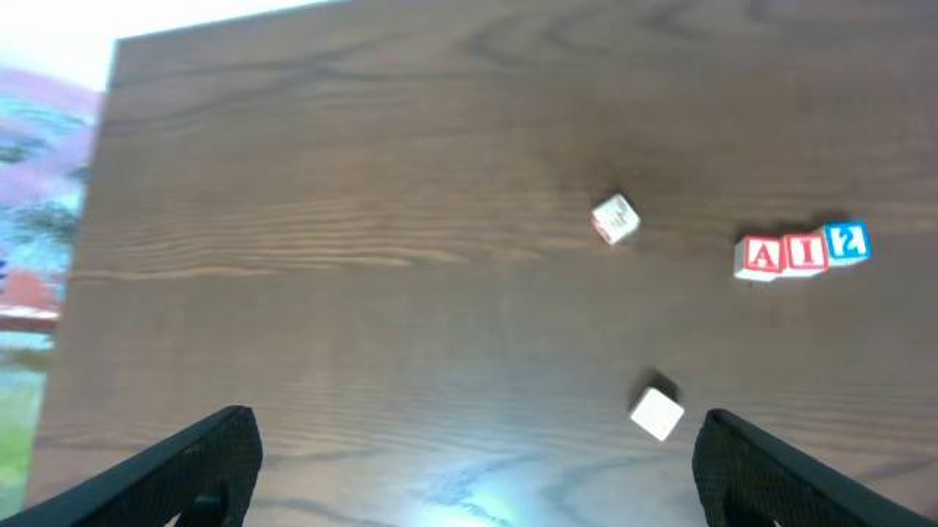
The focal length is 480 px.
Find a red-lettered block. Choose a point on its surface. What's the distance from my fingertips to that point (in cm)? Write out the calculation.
Where the fingertips would meet: at (467, 432), depth: about 9.5 cm
Red-lettered block: at (759, 251), depth: about 39.7 cm
Ahead = object depth - fingertip depth = 39.7 - 9.5 = 30.2 cm
Right of the fingertips: about 24.2 cm
Down from the fingertips: about -4.5 cm
Straight-line distance = sqrt(ahead^2 + right^2 + down^2) = sqrt(30.2^2 + 24.2^2 + (-4.5)^2) = 39.0 cm
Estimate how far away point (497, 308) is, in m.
0.464
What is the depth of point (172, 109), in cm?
60.7
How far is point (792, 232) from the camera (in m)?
0.423
